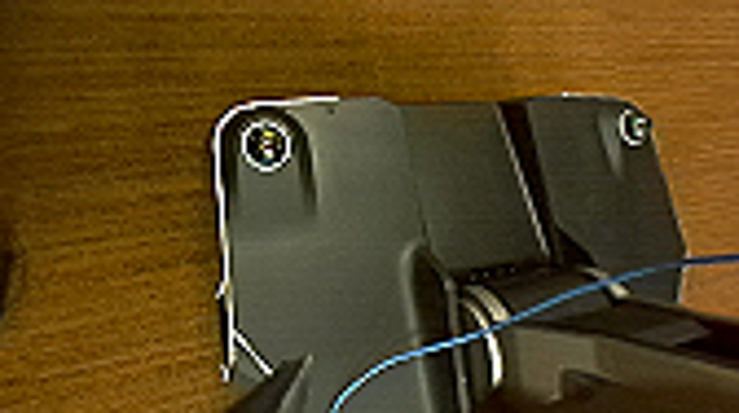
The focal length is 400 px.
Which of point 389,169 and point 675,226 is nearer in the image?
point 389,169

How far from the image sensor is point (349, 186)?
461 millimetres

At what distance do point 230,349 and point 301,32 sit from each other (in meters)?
0.589

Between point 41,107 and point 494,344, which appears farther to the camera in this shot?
point 41,107

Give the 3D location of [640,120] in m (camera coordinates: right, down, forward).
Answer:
(0.405, -0.129, 0.597)

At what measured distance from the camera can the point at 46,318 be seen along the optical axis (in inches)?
24.50

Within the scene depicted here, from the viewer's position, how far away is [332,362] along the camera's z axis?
16.33 inches

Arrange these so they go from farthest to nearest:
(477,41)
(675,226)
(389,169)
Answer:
(477,41), (675,226), (389,169)

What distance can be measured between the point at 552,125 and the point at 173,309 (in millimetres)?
651

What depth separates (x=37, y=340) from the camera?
2.016 feet

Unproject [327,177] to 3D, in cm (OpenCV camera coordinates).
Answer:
(-4.8, -3.3, 45.6)

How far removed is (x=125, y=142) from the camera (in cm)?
66.0

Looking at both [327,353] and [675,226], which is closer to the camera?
[327,353]

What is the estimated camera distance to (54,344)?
62.0 cm

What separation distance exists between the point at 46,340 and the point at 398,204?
593 millimetres

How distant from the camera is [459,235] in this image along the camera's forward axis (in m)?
0.518

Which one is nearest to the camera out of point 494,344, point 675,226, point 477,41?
point 494,344

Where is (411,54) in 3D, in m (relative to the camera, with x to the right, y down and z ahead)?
(0.073, -0.265, 0.695)

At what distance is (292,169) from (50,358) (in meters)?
0.519

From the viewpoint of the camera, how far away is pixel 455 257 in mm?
506

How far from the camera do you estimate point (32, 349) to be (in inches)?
24.04

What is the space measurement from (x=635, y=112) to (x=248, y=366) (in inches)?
25.03

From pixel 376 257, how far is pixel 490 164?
233mm
